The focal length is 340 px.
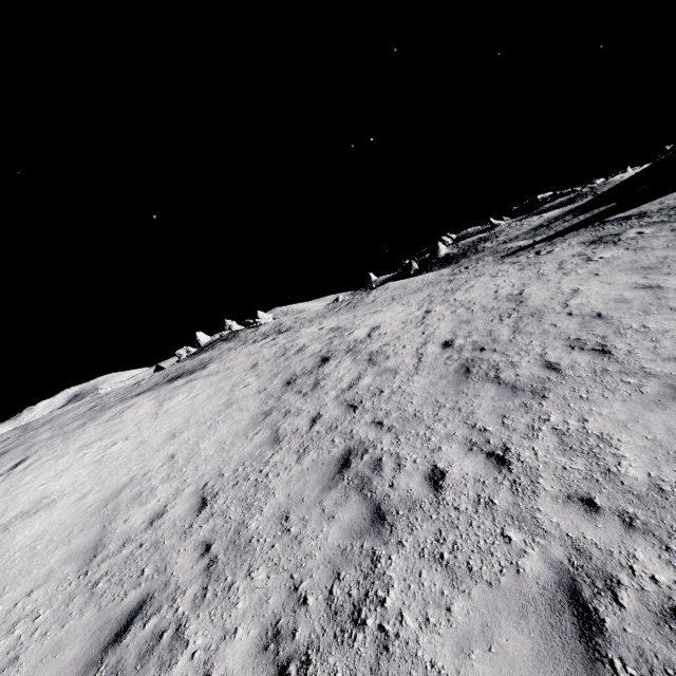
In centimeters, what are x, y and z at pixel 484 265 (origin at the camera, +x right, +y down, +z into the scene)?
(1125, -557, 2600)

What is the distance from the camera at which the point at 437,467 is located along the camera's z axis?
229 inches

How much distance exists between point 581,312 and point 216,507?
425 inches

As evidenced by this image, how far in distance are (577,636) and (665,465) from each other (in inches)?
105

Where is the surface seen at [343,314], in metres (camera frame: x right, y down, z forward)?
(0.53, -2.15, 30.64)

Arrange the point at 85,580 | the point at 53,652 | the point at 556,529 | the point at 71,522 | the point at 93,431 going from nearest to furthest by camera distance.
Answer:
the point at 556,529 → the point at 53,652 → the point at 85,580 → the point at 71,522 → the point at 93,431

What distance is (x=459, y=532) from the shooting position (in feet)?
14.8

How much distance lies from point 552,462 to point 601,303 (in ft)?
23.3

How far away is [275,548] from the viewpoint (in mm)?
5348

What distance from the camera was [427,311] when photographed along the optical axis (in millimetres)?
16844

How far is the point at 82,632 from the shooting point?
5.00 m

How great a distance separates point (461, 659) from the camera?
10.7 feet

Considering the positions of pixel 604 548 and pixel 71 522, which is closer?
pixel 604 548

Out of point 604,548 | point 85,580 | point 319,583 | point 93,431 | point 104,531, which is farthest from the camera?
point 93,431

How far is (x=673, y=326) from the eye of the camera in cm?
737

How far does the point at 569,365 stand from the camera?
7371 millimetres

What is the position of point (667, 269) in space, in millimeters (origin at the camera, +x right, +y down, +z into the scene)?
(10183, -2109, 10461)

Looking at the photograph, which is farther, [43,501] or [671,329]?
[43,501]

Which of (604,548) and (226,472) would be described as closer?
(604,548)

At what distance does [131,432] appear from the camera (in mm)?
11719

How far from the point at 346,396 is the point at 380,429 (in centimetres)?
243

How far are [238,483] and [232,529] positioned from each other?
4.50ft

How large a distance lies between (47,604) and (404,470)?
6488mm
